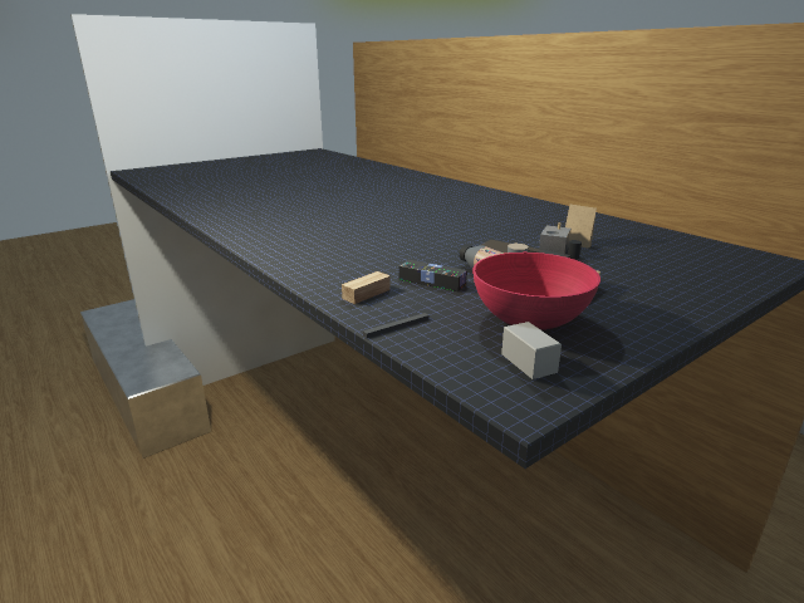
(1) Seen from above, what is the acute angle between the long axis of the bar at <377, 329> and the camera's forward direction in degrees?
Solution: 57°
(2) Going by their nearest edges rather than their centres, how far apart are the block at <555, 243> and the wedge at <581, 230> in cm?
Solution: 1 centimetre
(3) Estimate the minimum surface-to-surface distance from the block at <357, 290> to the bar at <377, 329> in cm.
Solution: 10 centimetres
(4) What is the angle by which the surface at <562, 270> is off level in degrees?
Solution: 73°
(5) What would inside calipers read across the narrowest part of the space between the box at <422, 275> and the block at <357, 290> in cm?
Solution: 4 centimetres
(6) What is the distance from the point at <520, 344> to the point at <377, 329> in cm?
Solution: 20 centimetres
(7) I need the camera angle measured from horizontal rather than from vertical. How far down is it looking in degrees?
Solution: 24°
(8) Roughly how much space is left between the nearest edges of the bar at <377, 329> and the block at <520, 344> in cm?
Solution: 14 centimetres
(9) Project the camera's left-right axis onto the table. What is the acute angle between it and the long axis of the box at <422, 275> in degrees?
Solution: 29°
